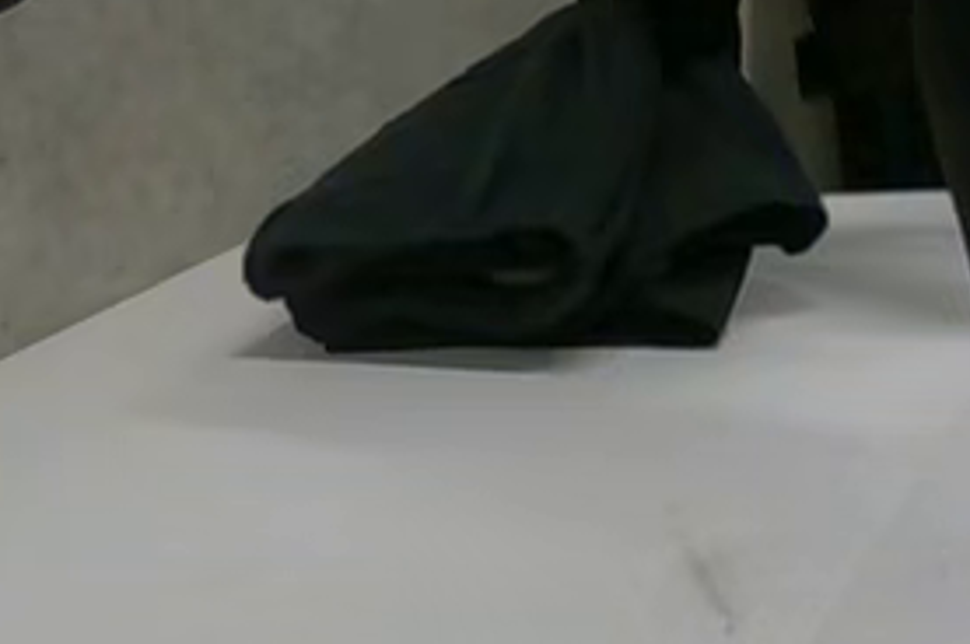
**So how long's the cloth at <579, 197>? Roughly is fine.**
Approximately 21 centimetres

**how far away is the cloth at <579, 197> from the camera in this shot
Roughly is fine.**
Approximately 58 centimetres

